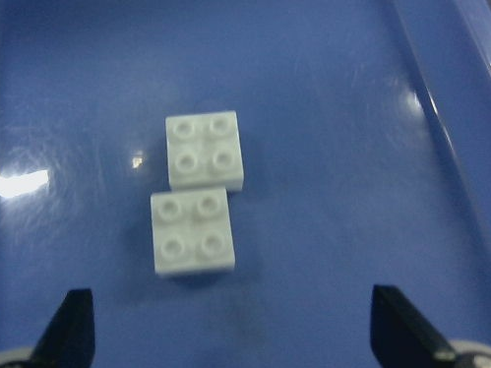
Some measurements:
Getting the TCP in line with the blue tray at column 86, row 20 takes 7.3 cm left and 10.9 cm up.
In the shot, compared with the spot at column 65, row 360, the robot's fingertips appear higher.
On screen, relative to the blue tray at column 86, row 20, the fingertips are lower.
